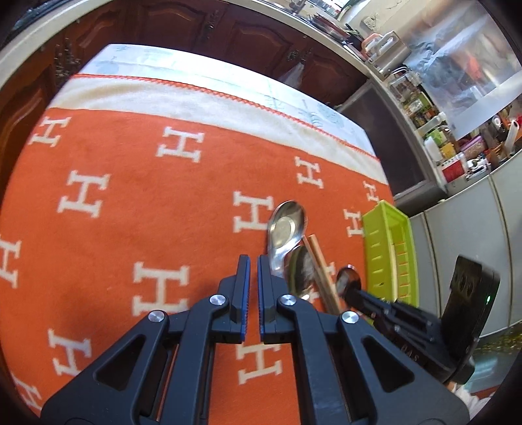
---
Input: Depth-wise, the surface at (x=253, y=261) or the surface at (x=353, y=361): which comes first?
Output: The surface at (x=353, y=361), by the look of it.
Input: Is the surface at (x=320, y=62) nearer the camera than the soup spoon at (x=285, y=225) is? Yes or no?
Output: no
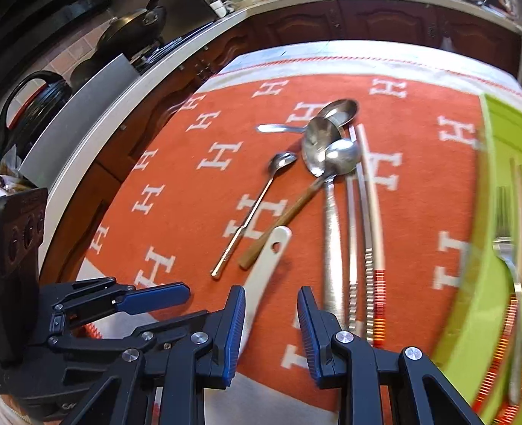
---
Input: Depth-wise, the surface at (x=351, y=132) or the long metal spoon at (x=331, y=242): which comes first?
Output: The long metal spoon at (x=331, y=242) is closer to the camera.
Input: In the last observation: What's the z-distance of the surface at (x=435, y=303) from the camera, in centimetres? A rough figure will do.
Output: The camera is 11 centimeters from the surface at (x=435, y=303).
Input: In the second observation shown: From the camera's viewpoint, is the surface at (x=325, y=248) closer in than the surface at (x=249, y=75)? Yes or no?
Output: yes
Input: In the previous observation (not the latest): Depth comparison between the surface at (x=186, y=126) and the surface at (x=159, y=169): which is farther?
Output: I'd go with the surface at (x=186, y=126).
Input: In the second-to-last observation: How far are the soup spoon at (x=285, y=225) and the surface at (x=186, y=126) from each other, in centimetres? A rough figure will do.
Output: Somewhere around 16 centimeters.
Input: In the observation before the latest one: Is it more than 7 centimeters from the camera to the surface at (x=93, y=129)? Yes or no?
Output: yes
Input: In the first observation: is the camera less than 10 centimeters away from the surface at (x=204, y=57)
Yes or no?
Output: no
